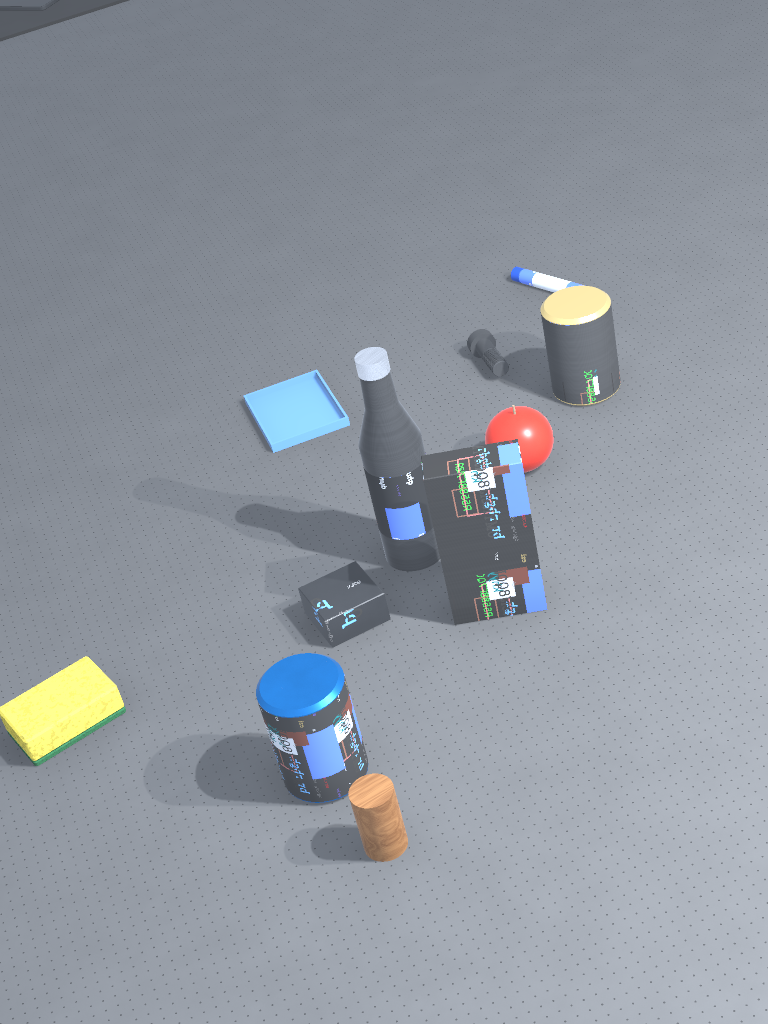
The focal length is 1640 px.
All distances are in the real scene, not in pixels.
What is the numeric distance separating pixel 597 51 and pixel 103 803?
154.0 centimetres

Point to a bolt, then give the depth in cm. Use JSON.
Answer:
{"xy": [487, 351], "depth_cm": 183.7}

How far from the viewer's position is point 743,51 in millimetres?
2392

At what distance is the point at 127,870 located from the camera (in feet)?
4.455

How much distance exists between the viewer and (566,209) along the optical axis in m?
2.115

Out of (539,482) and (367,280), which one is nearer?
(539,482)

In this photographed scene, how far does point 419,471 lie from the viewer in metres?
1.535

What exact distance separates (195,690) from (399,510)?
0.834 ft

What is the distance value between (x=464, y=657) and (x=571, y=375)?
1.292 ft

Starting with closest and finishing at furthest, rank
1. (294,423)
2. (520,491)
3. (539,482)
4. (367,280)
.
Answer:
(520,491) < (539,482) < (294,423) < (367,280)

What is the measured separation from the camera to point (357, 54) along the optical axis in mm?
2663

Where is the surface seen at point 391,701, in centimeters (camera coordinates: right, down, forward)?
(0.7, 16.9, 145.7)

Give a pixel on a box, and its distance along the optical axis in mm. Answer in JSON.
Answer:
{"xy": [484, 531], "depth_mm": 1455}

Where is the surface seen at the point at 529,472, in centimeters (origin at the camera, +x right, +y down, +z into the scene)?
(15.0, -4.1, 168.5)

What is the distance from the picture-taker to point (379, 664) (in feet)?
4.916

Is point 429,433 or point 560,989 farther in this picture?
point 429,433

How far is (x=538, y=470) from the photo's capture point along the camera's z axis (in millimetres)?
1685

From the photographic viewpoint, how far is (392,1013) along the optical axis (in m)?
1.199

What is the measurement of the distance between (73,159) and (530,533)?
136.9 cm
